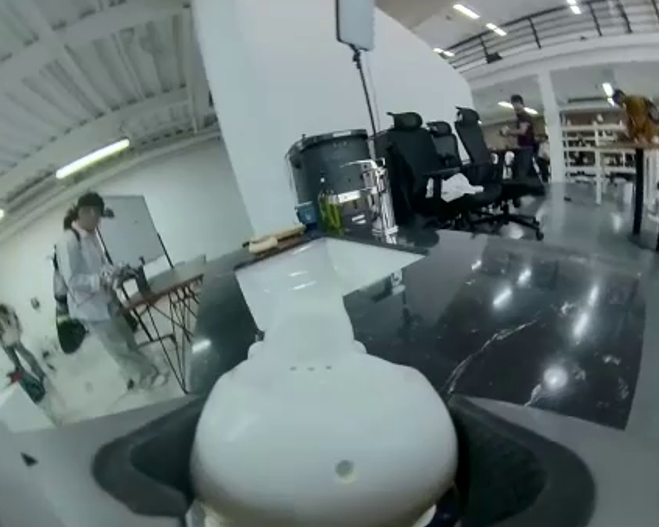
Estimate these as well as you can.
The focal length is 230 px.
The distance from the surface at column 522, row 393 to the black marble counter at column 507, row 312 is 0.1 m.
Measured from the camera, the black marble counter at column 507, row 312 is 0.2 m away.
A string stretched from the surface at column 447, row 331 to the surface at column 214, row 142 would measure 5.1 m.
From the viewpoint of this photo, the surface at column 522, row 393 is 0.1 m away.
